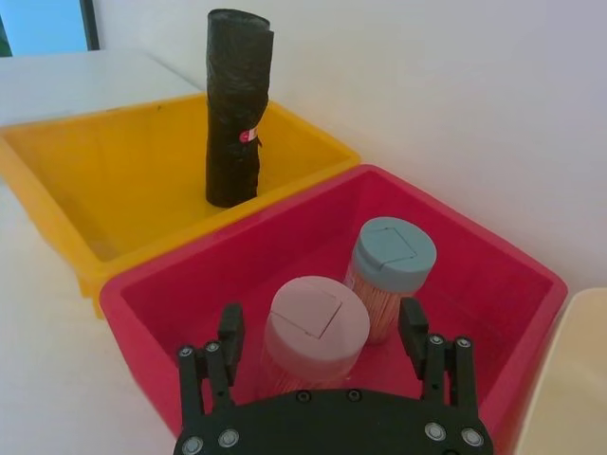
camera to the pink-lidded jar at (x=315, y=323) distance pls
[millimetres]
177mm
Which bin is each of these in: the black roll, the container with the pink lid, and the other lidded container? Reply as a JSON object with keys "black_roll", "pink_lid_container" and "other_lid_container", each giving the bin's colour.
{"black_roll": "yellow", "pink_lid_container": "red", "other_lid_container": "red"}
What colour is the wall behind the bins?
White
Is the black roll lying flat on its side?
No, it's standing upright.
